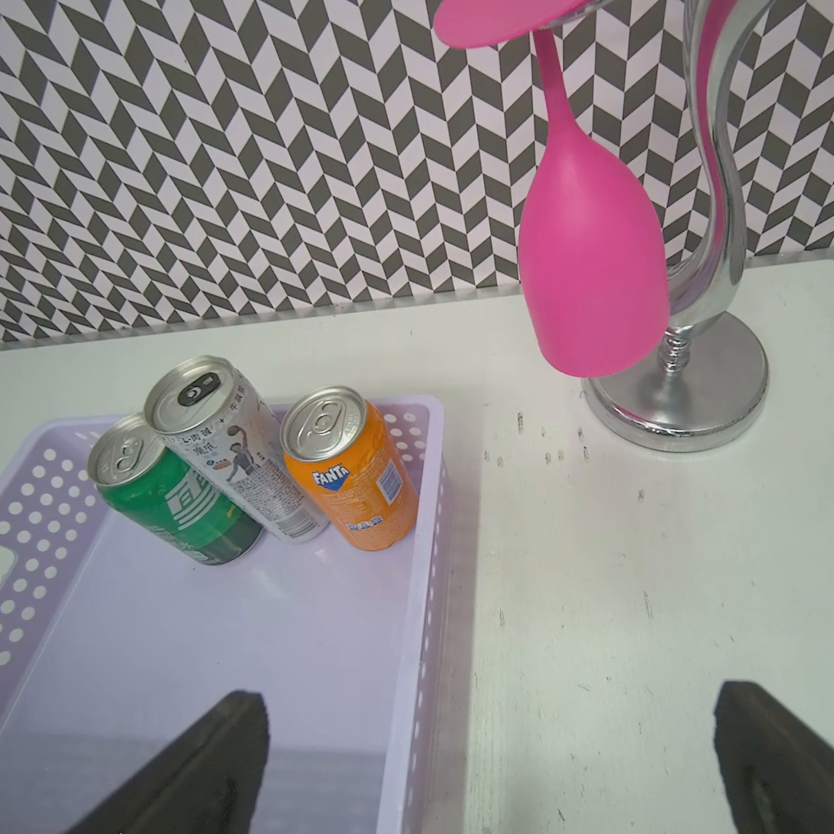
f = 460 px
Would you need to subtract from the silver-white can @ (206,409)'s x-coordinate to reach the centre's x?
Options: yes | no
-> no
Say the chrome stand @ (684,401) is blown leftward. Does it drift toward the middle or the edge of the image?
Options: the middle | the edge
-> the middle
If the gripper moves left in the camera's view, relative to the green can @ (146,481) is it heading toward it or away from it?
Options: away from it | toward it
-> toward it
Relative to the green can @ (146,481), is steering to the left a move toward or away from it?
Options: toward | away from
-> toward
